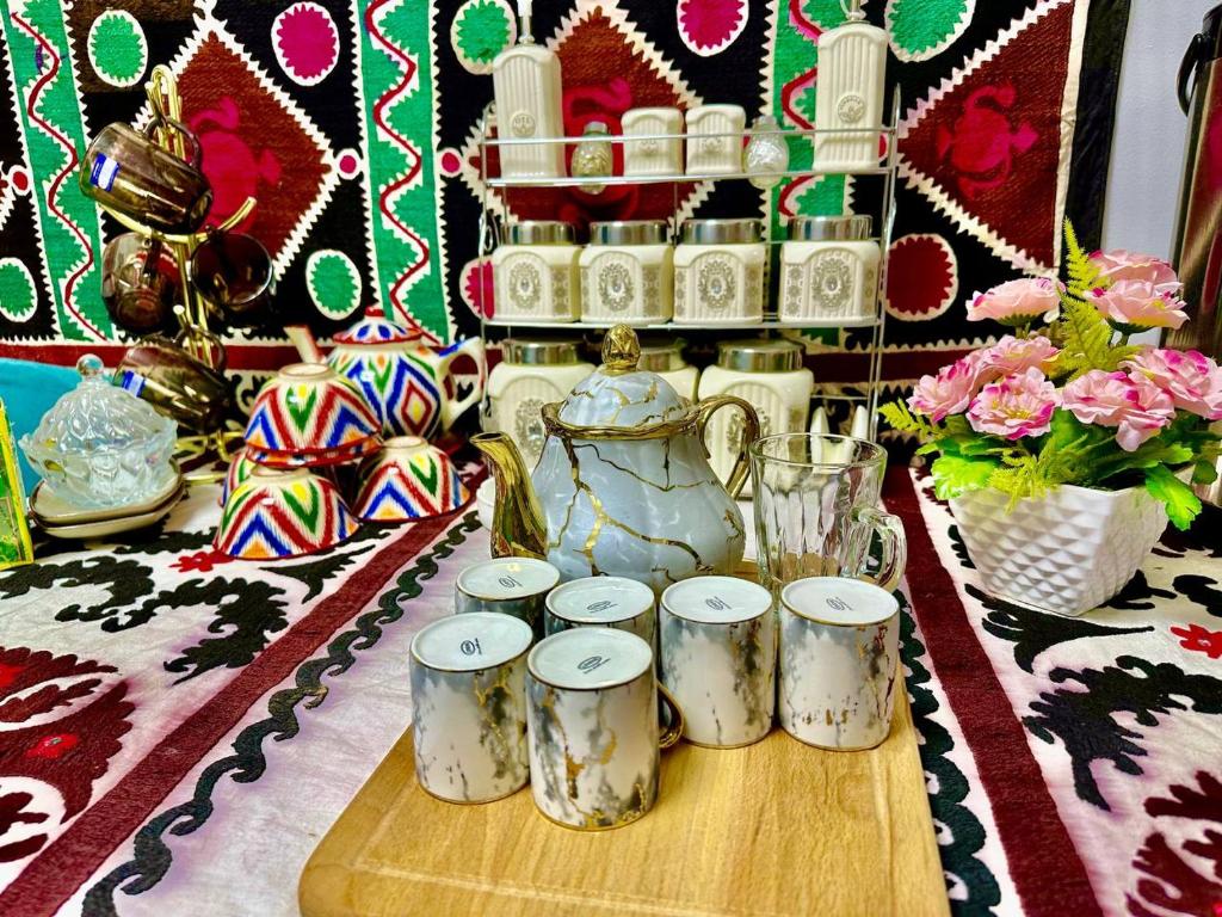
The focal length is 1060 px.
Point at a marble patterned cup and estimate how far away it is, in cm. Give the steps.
Pixel: (596, 727)
Endpoints: (593, 627), (598, 828)
Size in the image = √((598 - 593)² + (828 - 627)²) = 201 px
Real size ≈ 9.9 cm
Distance = focal length × real size / size in the image = 1060 × 9.9 / 201 = 52.2 cm
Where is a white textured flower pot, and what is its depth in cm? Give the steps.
Pixel: (1059, 543)
Endpoints: (968, 548), (1156, 541)
Size in the image = √((1156 - 968)² + (548 - 541)²) = 188 px
Real size ≈ 13.9 cm
Distance = focal length × real size / size in the image = 1060 × 13.9 / 188 = 78.4 cm
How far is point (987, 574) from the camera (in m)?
0.840
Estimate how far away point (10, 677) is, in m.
0.729
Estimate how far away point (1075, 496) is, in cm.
75.9
